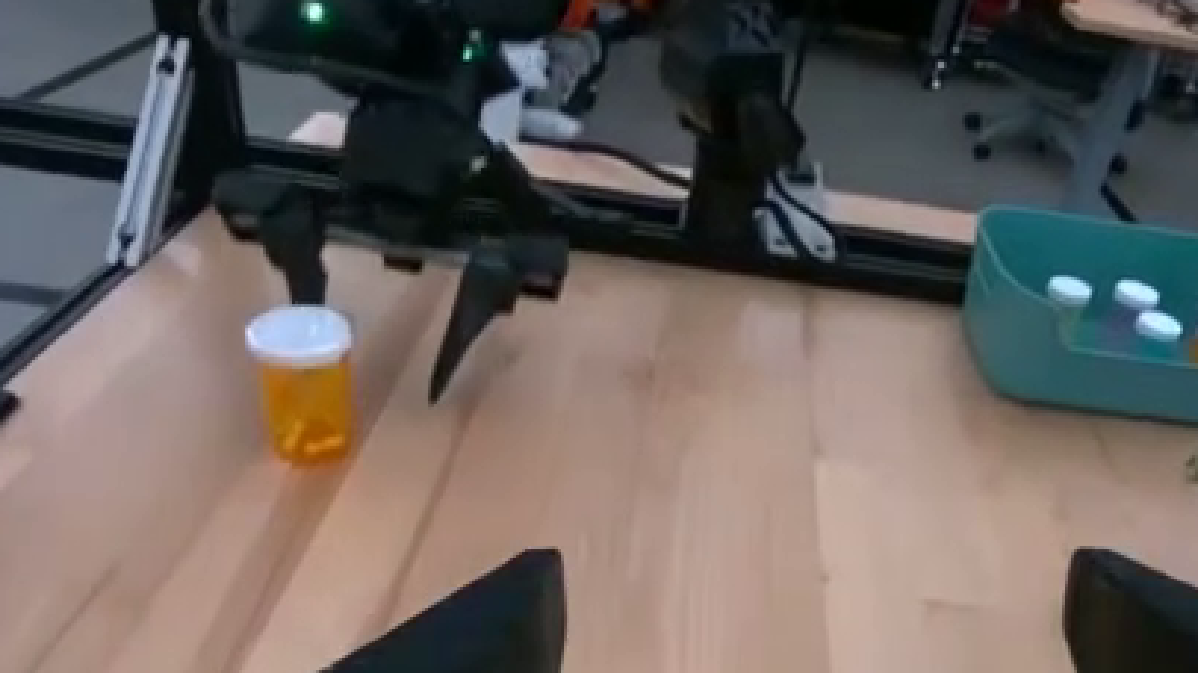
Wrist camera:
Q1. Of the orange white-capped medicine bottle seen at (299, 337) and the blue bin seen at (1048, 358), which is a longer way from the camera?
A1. blue bin

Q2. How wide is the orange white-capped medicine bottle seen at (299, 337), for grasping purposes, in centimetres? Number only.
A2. 3.9

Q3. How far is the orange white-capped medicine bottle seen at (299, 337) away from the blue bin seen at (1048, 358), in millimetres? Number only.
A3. 419

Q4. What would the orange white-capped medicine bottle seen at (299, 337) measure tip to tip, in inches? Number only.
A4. 3.0

